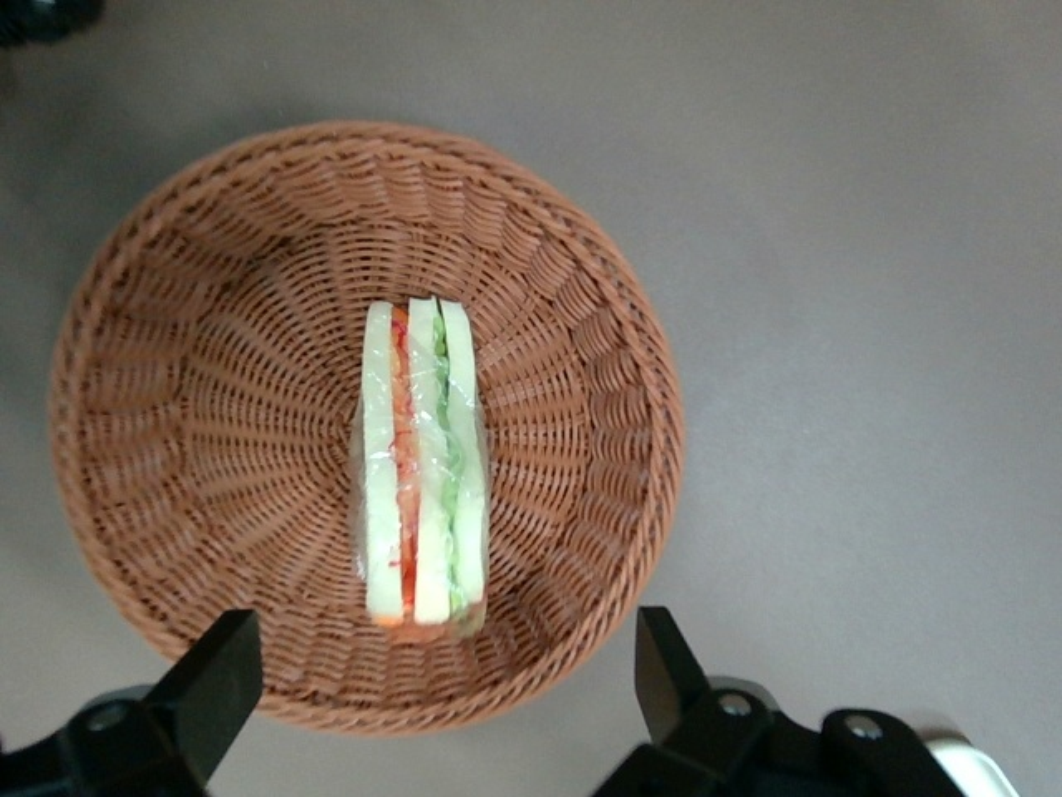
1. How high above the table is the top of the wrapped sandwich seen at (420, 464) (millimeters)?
The top of the wrapped sandwich seen at (420, 464) is 114 millimeters above the table.
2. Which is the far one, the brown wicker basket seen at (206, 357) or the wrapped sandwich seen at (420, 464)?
In this photo, of the brown wicker basket seen at (206, 357) and the wrapped sandwich seen at (420, 464), the more distant one is the brown wicker basket.
